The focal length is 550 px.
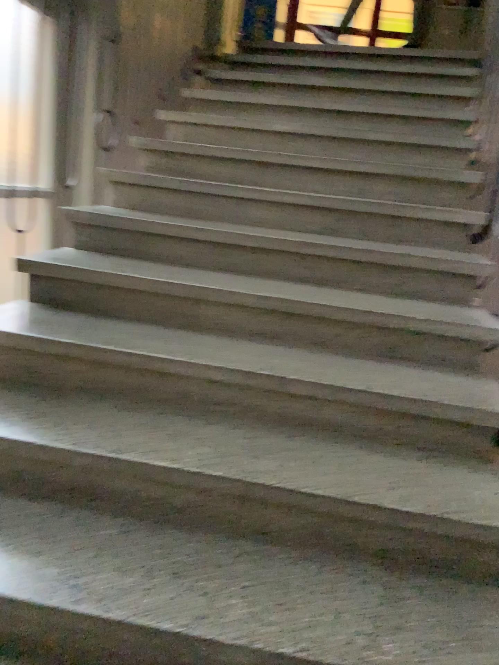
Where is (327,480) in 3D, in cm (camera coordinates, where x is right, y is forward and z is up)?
(18, 129, -36)

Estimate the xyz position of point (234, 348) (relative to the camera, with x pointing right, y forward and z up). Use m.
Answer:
(-0.05, 1.70, -0.07)

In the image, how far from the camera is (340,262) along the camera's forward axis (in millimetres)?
2025

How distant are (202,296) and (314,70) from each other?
2346 mm

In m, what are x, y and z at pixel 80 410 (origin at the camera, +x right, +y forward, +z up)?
(-0.46, 1.51, -0.23)

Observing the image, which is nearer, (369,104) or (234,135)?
(234,135)

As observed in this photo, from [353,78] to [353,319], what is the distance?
2255 millimetres

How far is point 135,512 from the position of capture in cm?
134

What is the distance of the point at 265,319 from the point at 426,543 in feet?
2.74

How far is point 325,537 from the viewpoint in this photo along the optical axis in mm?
1305

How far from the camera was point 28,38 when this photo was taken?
1.85 m

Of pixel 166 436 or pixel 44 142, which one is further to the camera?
pixel 44 142

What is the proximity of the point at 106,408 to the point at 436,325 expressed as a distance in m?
1.03

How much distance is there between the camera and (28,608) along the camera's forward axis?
1.05 metres

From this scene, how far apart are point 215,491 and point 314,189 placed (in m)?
1.54

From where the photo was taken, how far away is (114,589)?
1.09 metres

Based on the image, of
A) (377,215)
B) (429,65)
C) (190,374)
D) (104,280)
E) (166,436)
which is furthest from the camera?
(429,65)

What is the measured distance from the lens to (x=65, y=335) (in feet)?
5.40

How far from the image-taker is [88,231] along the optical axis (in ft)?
7.18

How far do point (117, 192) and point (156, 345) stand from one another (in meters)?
1.09

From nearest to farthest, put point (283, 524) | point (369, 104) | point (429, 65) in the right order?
point (283, 524) → point (369, 104) → point (429, 65)

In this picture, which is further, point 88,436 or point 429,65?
point 429,65

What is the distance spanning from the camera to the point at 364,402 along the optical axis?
1517mm
